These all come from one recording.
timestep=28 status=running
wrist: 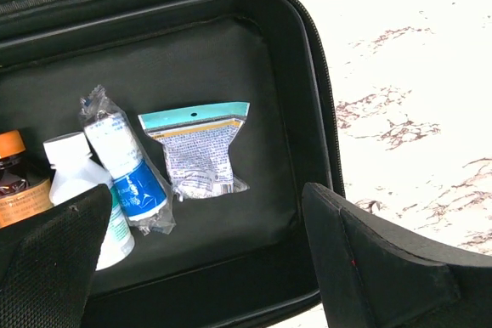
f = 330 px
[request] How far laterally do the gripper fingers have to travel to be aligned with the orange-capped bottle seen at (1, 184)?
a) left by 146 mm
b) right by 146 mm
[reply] a
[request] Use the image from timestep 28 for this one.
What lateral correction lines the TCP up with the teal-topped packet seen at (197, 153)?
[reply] left by 11 mm
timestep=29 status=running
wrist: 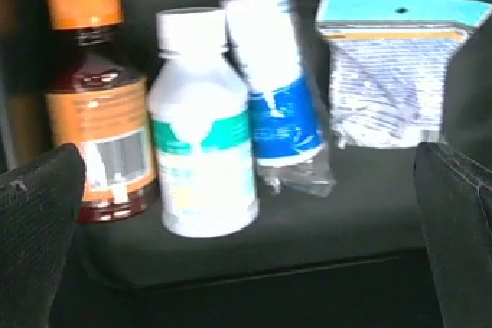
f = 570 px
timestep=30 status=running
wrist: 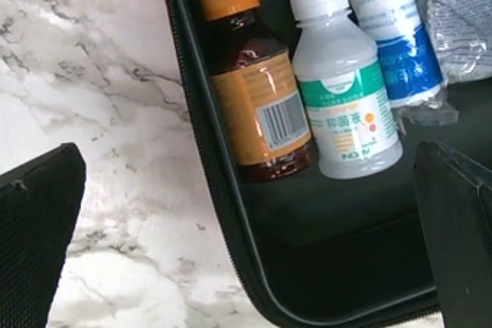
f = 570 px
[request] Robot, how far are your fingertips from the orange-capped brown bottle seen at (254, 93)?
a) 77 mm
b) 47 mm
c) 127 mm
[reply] c
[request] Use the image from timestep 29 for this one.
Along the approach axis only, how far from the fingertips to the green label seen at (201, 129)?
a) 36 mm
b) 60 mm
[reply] b
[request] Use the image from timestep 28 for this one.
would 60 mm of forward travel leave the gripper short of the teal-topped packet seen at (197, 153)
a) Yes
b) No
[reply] a
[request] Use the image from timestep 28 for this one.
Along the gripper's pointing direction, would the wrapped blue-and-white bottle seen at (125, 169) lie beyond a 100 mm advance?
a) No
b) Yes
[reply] a
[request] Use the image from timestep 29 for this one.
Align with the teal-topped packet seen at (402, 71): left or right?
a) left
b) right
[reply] b
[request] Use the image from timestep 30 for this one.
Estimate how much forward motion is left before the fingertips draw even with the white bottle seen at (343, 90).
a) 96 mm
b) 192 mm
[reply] a
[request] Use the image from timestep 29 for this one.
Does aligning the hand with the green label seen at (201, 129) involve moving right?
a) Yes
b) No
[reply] b
